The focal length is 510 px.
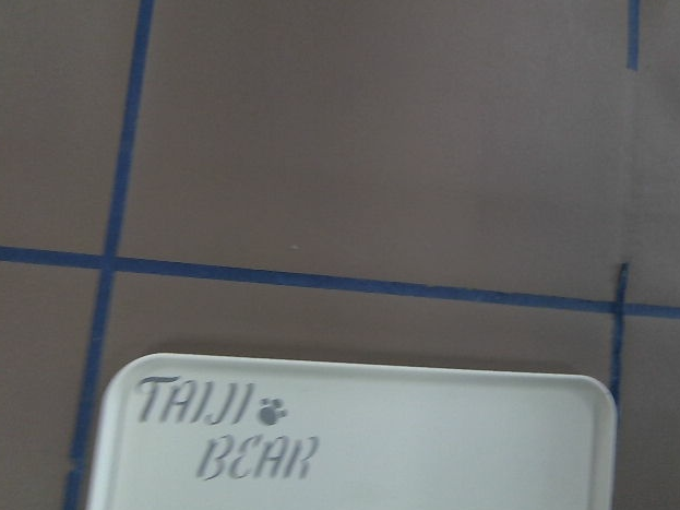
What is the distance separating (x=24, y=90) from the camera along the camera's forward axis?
1.158 feet

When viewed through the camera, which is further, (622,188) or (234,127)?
(622,188)

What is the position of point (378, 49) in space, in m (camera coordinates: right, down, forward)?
(0.030, -0.162, 0.402)

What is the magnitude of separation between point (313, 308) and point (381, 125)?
152 mm

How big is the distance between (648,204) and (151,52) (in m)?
0.42

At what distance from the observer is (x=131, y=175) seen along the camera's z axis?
361mm

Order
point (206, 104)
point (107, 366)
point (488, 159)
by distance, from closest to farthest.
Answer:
point (107, 366) → point (206, 104) → point (488, 159)

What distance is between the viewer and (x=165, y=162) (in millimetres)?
366

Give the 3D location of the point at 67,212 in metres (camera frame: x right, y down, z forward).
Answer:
(-0.189, -0.030, 0.352)

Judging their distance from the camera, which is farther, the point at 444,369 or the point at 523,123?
the point at 523,123

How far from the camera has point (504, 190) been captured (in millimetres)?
411

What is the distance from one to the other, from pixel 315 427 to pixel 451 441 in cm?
10.5

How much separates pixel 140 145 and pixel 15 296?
0.13 meters

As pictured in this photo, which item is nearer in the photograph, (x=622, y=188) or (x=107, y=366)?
(x=107, y=366)

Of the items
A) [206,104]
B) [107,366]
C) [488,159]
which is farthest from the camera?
[488,159]

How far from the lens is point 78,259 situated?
0.35m

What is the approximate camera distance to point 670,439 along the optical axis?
420 millimetres

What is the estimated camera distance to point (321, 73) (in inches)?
15.42

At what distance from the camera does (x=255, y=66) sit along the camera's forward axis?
1.257 feet

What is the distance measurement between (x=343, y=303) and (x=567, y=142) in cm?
23.2

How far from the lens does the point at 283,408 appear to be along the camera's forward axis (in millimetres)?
365

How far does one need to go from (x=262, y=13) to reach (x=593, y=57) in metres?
0.28

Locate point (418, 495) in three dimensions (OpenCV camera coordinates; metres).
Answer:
(0.058, 0.179, 0.378)
